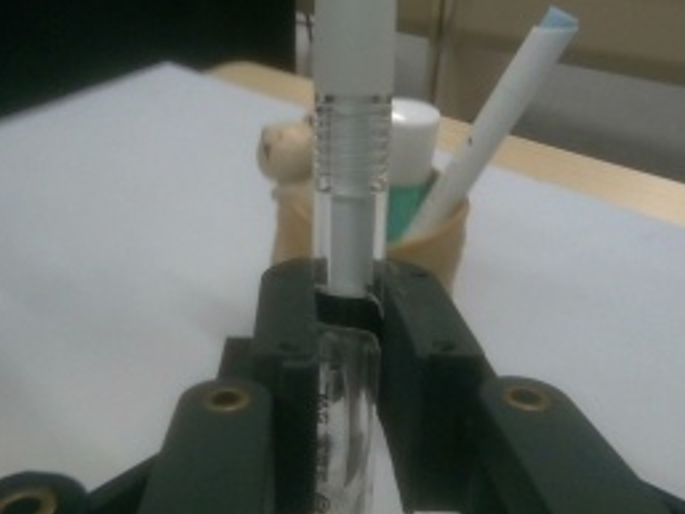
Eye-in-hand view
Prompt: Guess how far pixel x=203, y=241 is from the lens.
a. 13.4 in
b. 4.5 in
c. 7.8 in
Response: a

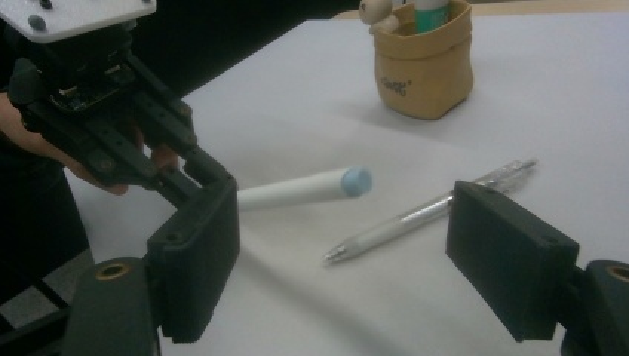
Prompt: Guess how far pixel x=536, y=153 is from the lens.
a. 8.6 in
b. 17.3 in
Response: a

